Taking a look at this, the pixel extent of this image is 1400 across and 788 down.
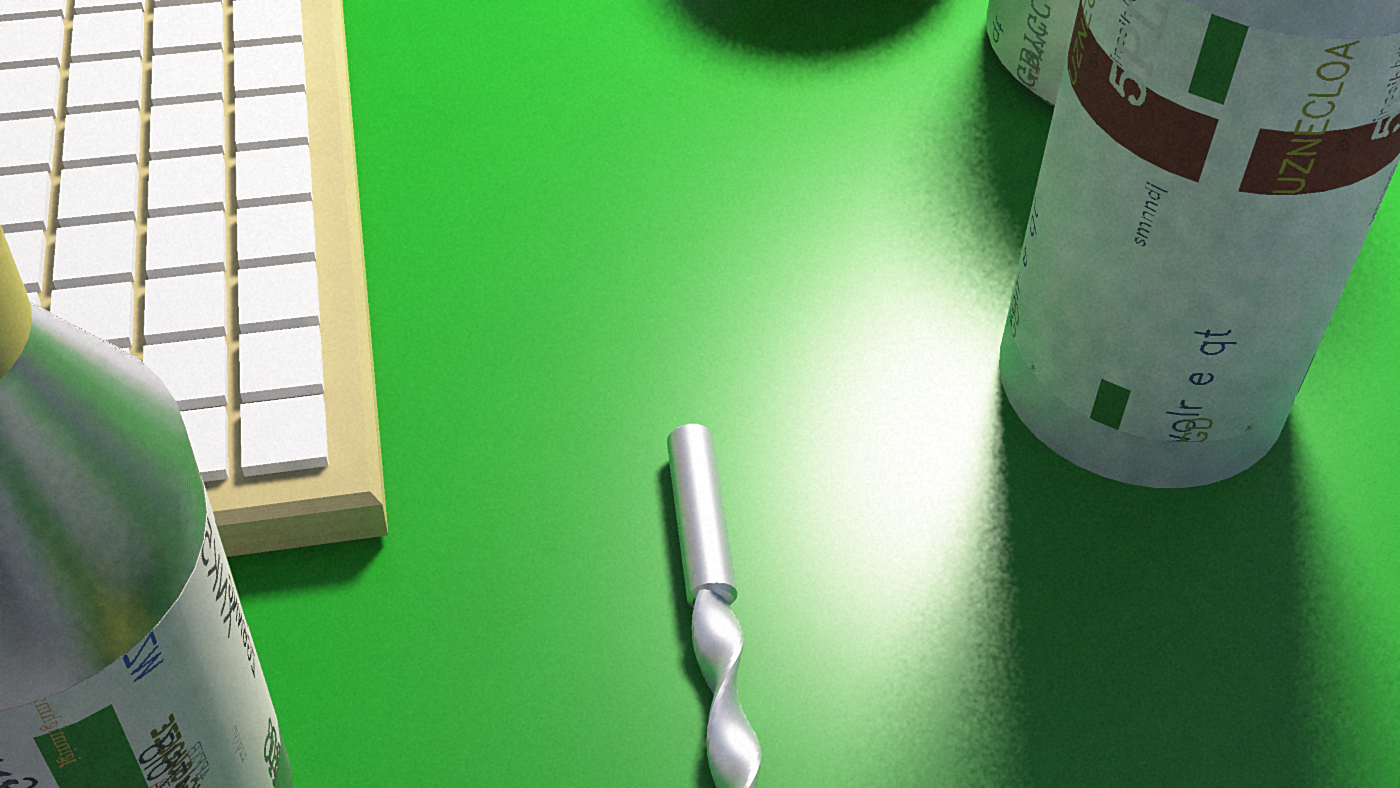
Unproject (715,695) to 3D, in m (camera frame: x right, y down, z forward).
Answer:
(0.003, 0.054, 0.309)

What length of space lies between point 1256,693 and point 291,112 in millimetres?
244

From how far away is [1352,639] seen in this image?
1.084ft

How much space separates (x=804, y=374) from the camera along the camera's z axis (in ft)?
1.220

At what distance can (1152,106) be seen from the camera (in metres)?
0.290

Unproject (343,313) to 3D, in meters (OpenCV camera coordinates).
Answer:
(-0.075, -0.017, 0.361)

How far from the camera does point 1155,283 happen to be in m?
0.314

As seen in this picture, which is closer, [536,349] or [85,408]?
[85,408]

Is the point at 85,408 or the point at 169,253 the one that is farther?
the point at 169,253

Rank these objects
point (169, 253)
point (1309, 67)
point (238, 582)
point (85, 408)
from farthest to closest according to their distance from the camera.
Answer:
point (169, 253)
point (238, 582)
point (1309, 67)
point (85, 408)

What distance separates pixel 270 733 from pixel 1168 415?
17.8cm

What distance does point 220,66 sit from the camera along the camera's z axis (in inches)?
16.09

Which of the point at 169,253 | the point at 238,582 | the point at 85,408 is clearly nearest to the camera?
the point at 85,408

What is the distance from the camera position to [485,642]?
32.5cm

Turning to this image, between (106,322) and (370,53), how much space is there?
11.9cm

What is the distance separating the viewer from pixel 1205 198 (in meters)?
0.296

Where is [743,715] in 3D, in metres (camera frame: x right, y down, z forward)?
(0.008, 0.058, 0.311)

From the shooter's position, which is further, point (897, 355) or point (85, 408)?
point (897, 355)

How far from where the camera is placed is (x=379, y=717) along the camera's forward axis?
31.4cm

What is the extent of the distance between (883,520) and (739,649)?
4.8 centimetres

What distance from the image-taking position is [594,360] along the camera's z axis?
1.224 ft

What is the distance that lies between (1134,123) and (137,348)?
0.202 m

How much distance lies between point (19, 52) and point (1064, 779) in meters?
0.290
